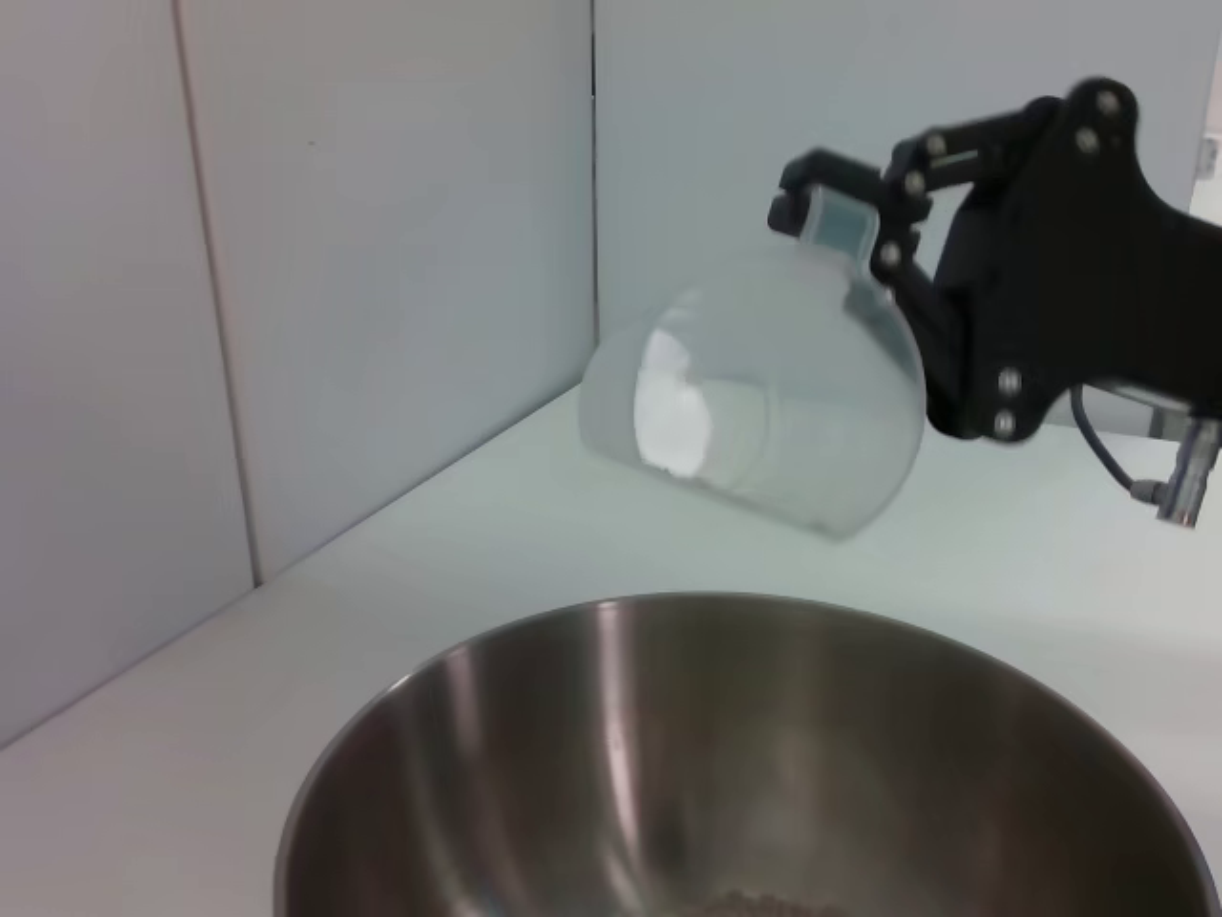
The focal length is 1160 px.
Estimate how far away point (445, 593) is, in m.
0.570
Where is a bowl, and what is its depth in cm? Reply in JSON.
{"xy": [659, 755], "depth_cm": 38.8}
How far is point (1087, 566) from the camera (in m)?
0.585
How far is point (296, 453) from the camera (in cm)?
58.7
